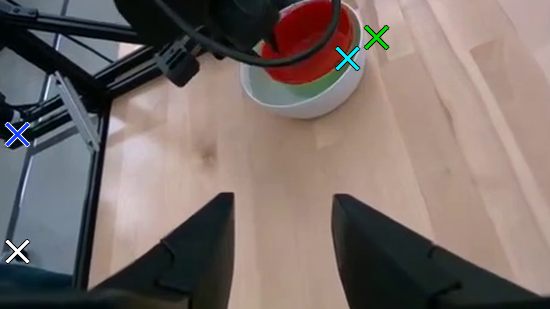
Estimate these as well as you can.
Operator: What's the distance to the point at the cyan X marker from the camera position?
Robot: 45.6 cm
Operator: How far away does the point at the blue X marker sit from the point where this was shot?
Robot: 79.1 cm
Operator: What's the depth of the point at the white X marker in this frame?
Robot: 200.3 cm
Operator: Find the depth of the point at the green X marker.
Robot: 50.9 cm
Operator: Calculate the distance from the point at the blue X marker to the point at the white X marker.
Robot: 155.9 cm
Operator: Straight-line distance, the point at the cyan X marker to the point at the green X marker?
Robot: 8.0 cm
